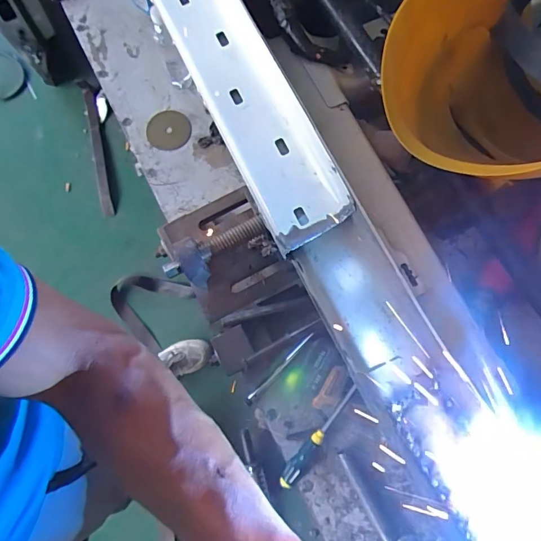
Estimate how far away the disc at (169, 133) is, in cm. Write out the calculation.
Edge pixels: (145, 129), (192, 129)
Physical size parallel to the image plane ~ 10.8 cm
Size in pixels = 192 - 145 = 47 px
Focal length ~ 410 px
Distance from the camera = focal length * physical size / size in pixels = 410 * 10.8 / 47 = 94.2 cm
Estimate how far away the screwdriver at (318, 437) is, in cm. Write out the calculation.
Edge pixels: (356, 389), (279, 481)
Physical size parallel to the image plane ~ 22.4 cm
Size in pixels = sqrt((356 - 279)**2 + (481 - 389)**2) = 120 px
Distance from the camera = focal length * physical size / size in pixels = 410 * 22.4 / 120 = 76.5 cm
